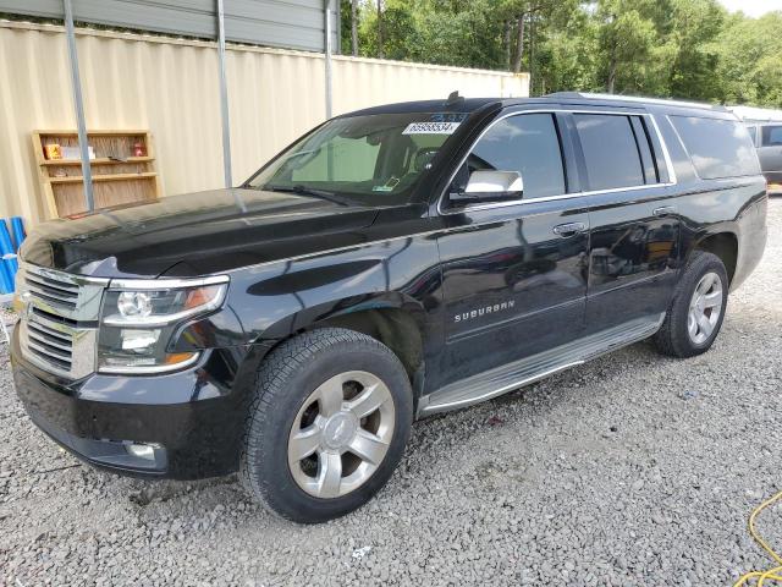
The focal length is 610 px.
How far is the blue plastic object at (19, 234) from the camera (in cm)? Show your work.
Opposite edges: (10, 216), (17, 251)
Actual size: about 37.0 cm
Size in the image = sqrt((17 - 10)^2 + (251 - 216)^2) = 36 px
Distance = focal length * actual size / size in the image = 610 * 37.0 / 36 = 626.9 cm
